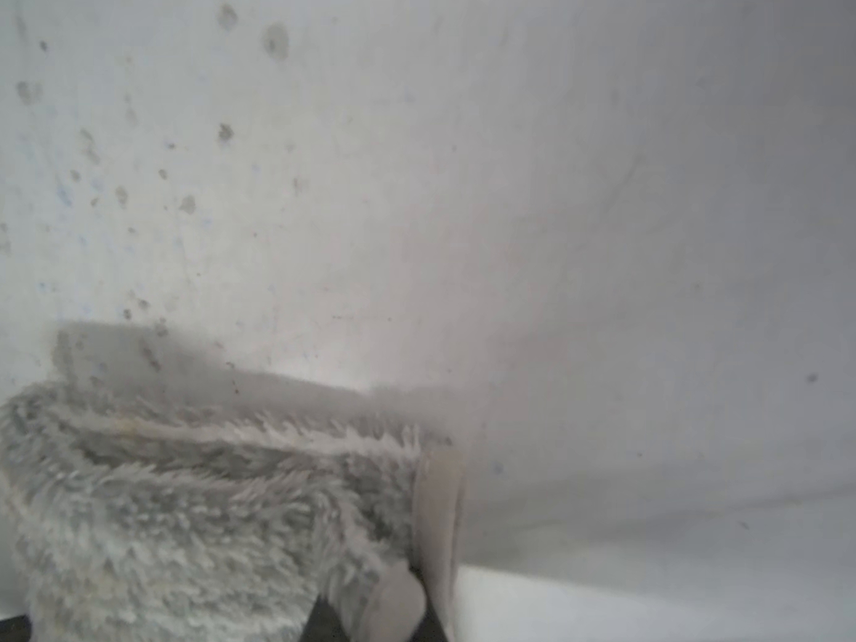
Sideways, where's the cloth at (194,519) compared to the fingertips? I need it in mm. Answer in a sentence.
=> The left/right displacement of the cloth at (194,519) relative to the tool tip is 41 mm to the left.
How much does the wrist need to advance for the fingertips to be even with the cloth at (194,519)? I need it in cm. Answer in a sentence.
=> In the pointing direction, the distance still to close between the jaws and the cloth at (194,519) is 0.5 cm.
